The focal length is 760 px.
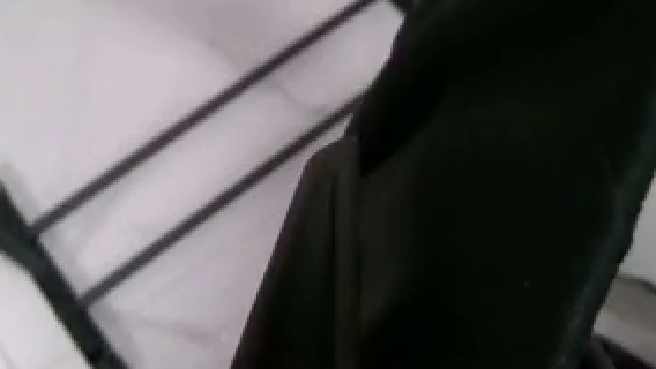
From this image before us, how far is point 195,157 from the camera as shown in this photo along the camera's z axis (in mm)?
1133

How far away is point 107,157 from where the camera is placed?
3.723ft

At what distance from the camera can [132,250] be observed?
42.26 inches

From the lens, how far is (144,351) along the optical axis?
1017 mm

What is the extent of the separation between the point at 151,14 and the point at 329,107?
0.34 metres

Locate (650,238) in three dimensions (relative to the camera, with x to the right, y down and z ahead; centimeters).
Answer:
(46.2, 7.8, 106.4)

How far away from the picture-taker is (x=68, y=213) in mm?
1093

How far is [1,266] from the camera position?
1.06m

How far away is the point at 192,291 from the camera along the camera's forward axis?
41.38 inches

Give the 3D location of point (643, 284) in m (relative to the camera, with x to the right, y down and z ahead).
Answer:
(0.353, 0.113, 0.830)

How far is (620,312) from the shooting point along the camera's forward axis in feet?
2.63

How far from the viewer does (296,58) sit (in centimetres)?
120.3

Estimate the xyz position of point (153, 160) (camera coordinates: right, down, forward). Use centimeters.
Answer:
(-26.1, -3.6, 113.2)
